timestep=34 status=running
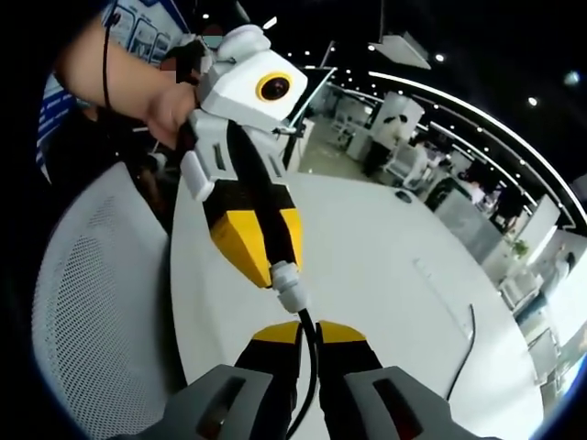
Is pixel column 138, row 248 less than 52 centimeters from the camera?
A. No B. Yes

B.

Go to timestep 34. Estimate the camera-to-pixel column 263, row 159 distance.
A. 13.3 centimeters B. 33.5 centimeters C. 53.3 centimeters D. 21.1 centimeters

A.

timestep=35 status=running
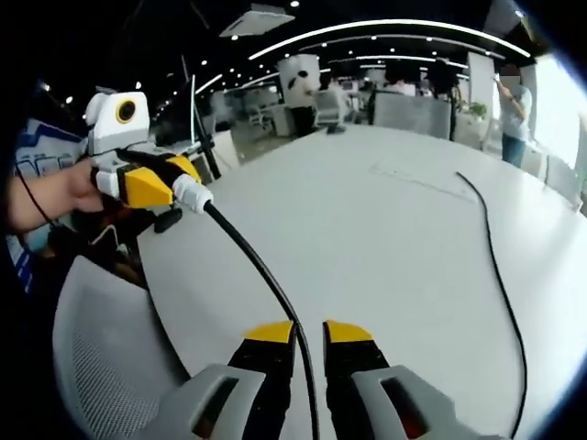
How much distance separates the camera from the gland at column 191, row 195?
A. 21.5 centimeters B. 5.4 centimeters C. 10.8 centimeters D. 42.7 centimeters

C.

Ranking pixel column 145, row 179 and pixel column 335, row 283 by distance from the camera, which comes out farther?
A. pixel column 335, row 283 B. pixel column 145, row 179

A.

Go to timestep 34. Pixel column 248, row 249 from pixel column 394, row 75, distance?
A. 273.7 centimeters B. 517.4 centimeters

B.

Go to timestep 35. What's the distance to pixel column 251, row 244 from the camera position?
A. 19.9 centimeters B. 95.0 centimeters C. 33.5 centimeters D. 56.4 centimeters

C.

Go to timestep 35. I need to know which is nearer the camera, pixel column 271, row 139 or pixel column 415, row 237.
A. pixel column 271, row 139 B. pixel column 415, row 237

B.

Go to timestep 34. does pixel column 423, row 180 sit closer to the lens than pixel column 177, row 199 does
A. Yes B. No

B.

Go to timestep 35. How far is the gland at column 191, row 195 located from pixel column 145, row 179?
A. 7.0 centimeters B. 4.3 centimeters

B.

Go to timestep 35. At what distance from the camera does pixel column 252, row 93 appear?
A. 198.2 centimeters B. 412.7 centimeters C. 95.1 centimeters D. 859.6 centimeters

B.

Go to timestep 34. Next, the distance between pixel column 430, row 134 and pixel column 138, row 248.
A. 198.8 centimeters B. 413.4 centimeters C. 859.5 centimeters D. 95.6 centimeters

B.

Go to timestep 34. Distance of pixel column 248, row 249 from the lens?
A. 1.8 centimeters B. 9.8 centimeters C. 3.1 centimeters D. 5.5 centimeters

B.

